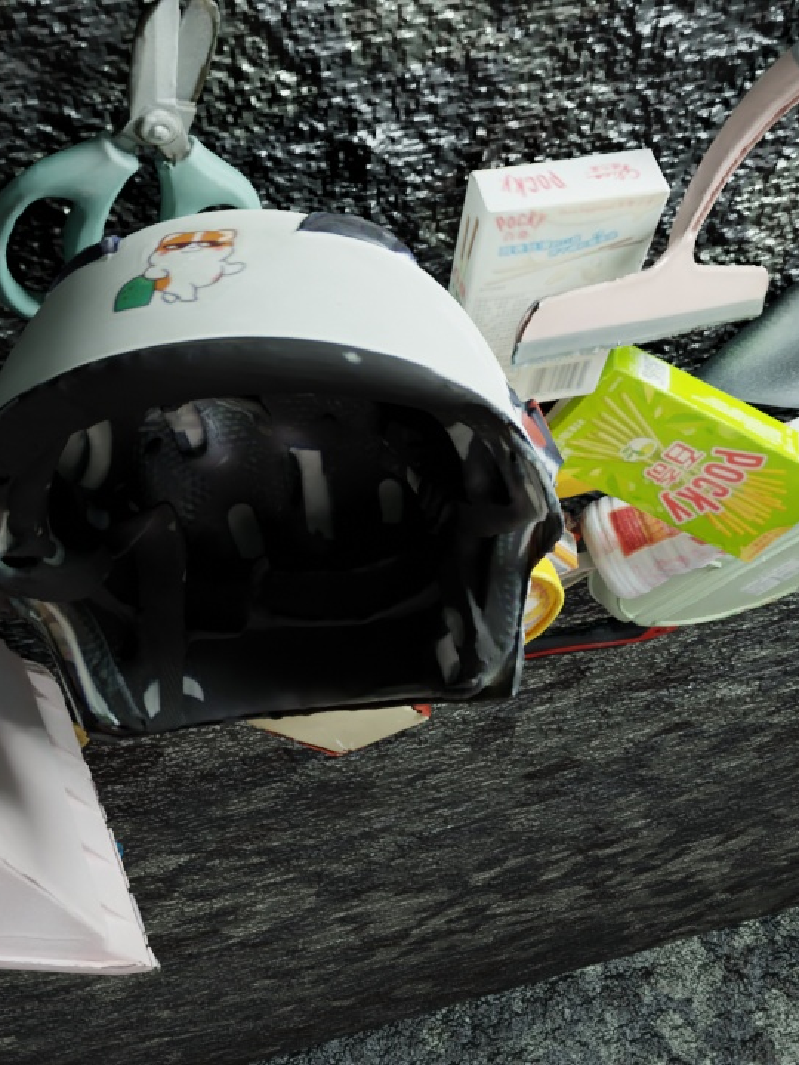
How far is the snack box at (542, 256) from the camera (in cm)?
64.6
